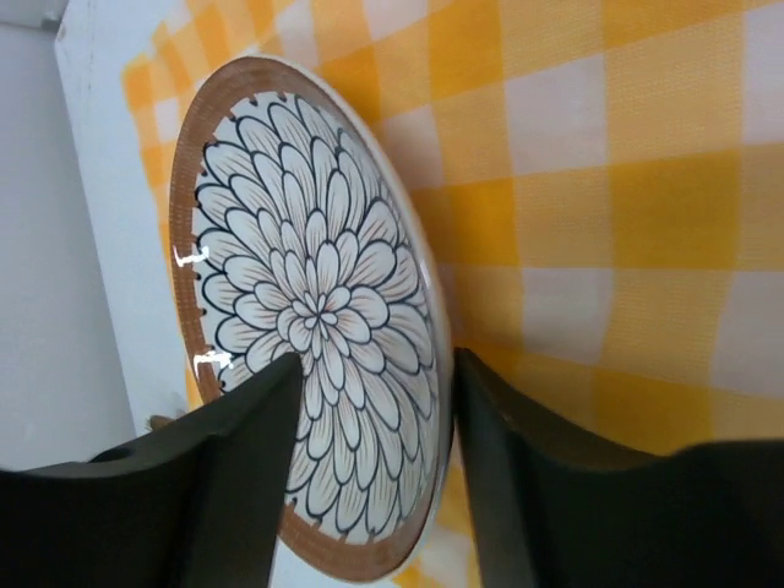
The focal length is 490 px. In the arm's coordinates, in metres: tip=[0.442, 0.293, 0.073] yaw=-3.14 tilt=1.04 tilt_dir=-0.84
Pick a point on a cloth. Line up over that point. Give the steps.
Cloth: at (583, 147)
Going straight down, the gripper lands at: (432, 345)
Gap right in the image ≈ 0.051 m
Gap up in the image ≈ 0.060 m
Image right, in the arm's axes = (cos(yaw), sin(yaw)) = (cos(-3.14), sin(-3.14)) = (-1.000, -0.002)
Image up, in the arm's axes = (-sin(yaw), cos(yaw)) = (0.002, -1.000)
Move = gap right × image right + gap up × image up = 0.051 × (-1.000, -0.002) + 0.060 × (0.002, -1.000) = (-0.051, -0.060) m
New position = tip + move = (0.442, 0.293) + (-0.051, -0.060) = (0.391, 0.233) m
Length of the move = √((-0.051)² + (-0.060)²) = 0.079 m
Lined up to begin with (within 0.02 m)? 0.079 ≥ 0.02, so no
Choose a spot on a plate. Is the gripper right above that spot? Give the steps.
Plate: at (300, 254)
Going straight down, the gripper lands at: (432, 345)
Gap right in the image ≈ -0.081 m
Gap up in the image ≈ 0.026 m
Image right, in the arm's axes = (cos(yaw), sin(yaw)) = (cos(-3.14), sin(-3.14)) = (-1.000, -0.002)
Image up, in the arm's axes = (-sin(yaw), cos(yaw)) = (0.002, -1.000)
Move = gap right × image right + gap up × image up = -0.081 × (-1.000, -0.002) + 0.026 × (0.002, -1.000) = (0.081, -0.026) m
New position = tip + move = (0.442, 0.293) + (0.081, -0.026) = (0.523, 0.267) m
Length of the move = √(0.081² + (-0.026)²) = 0.085 m
Lined up (within 0.02 m)? 0.085 ≥ 0.02, so no
